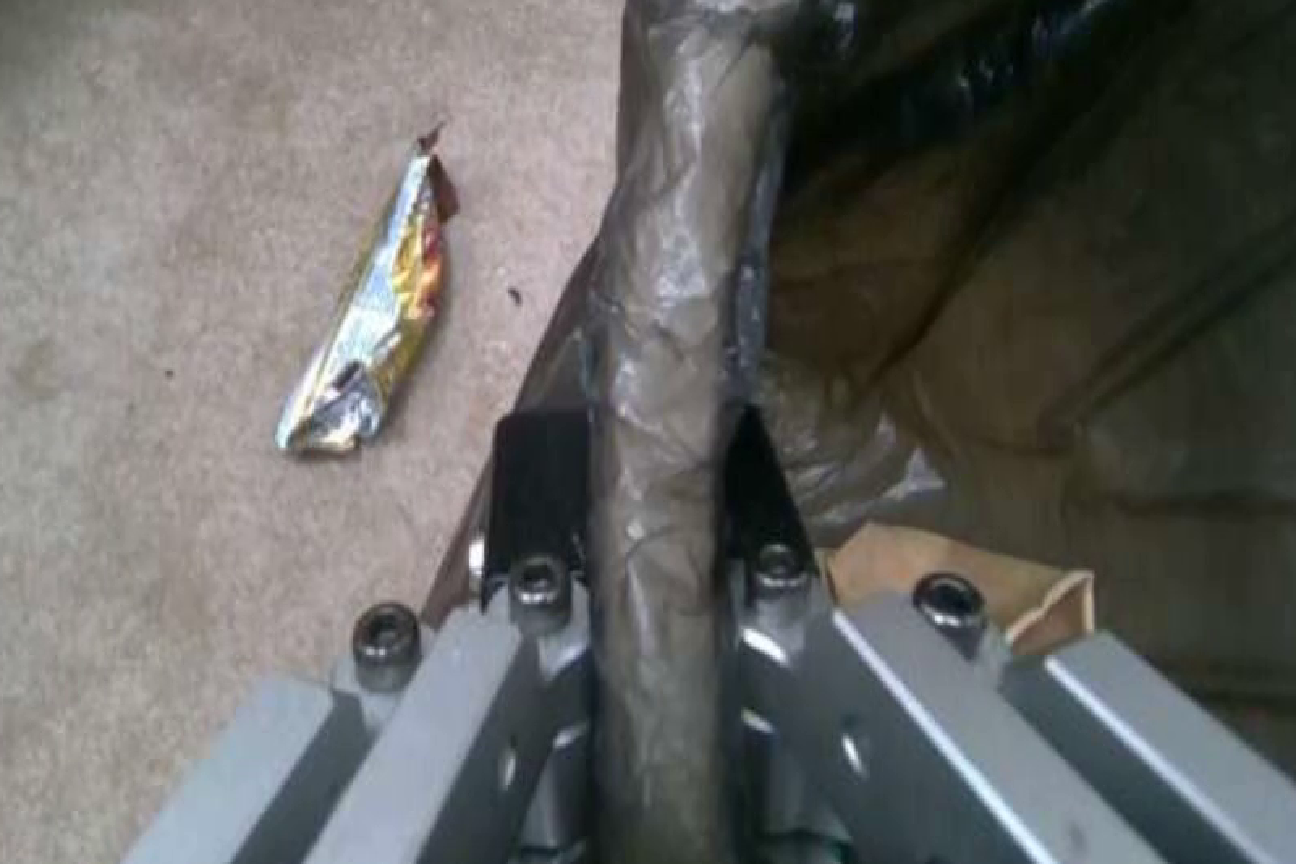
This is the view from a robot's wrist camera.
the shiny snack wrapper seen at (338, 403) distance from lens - 47 centimetres
